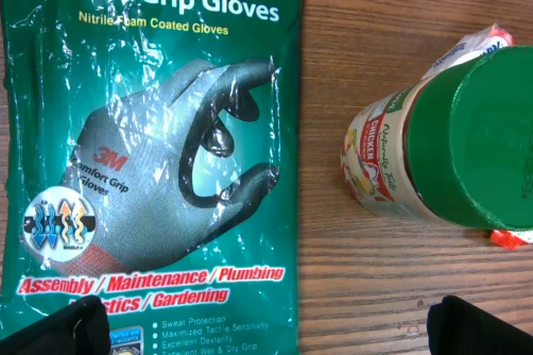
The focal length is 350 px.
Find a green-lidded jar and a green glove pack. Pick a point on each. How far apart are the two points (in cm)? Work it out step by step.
Green-lidded jar: pixel (469, 150), depth: about 11.6 cm
Green glove pack: pixel (151, 85), depth: about 15.5 cm
Offset across the image: about 12.6 cm
Depth offset = 15.5 - 11.6 = 3.9 cm
Total distance = sqrt(offset across the image^2 + depth offset^2) = sqrt(12.6^2 + 3.9^2) = 13.2 cm
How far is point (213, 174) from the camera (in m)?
0.163
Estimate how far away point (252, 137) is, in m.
0.167
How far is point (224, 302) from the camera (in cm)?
16.4
